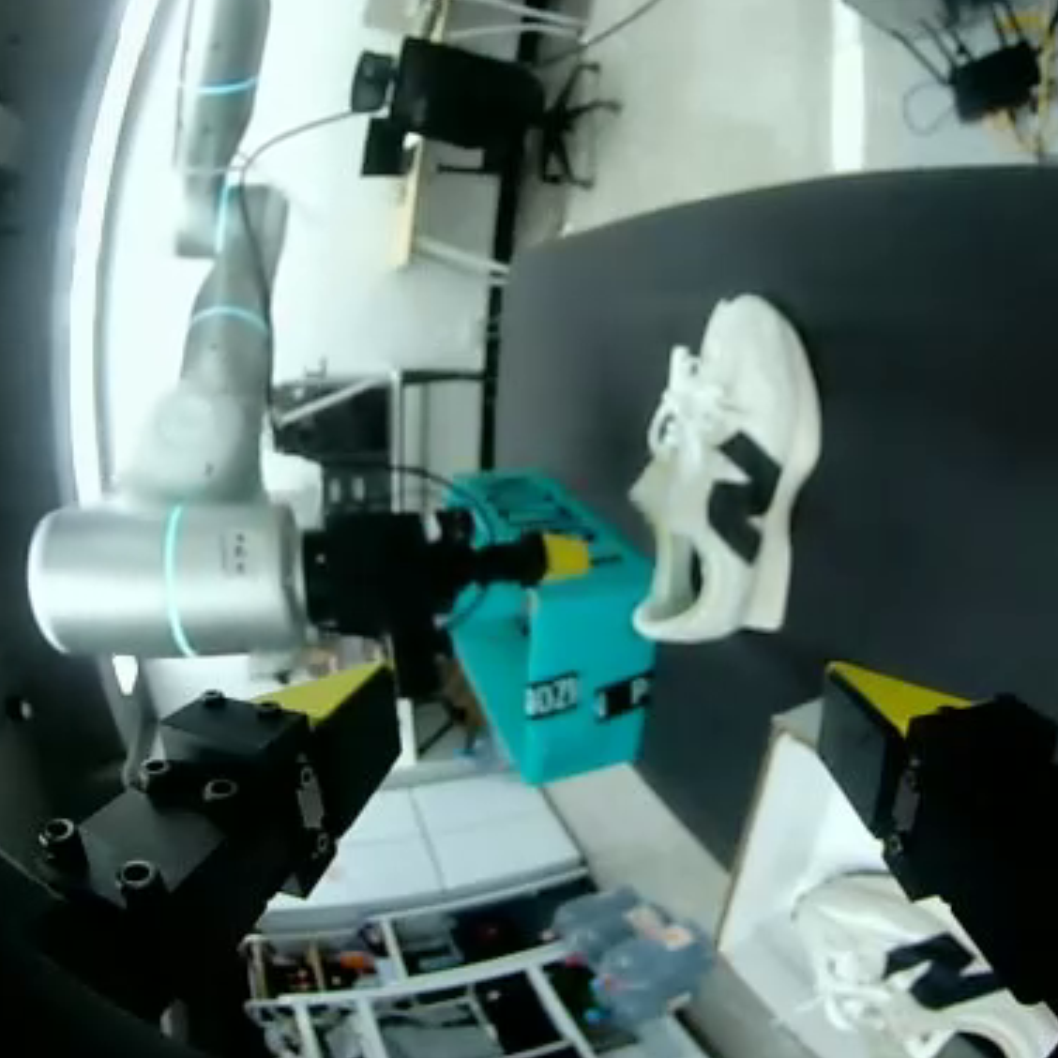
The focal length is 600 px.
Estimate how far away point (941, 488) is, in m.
0.354
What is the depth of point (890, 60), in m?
1.002
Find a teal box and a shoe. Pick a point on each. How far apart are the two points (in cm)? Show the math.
Teal box: at (558, 659), depth ≈ 60.6 cm
Shoe: at (738, 420), depth ≈ 43.9 cm
Difference across the image ≈ 29.0 cm
Depth difference = 60.6 - 43.9 = 16.7 cm
Distance = √(difference across the image² + depth difference²) = √(29.0² + 16.7²) = 33.5 cm
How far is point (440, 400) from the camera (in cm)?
331.8
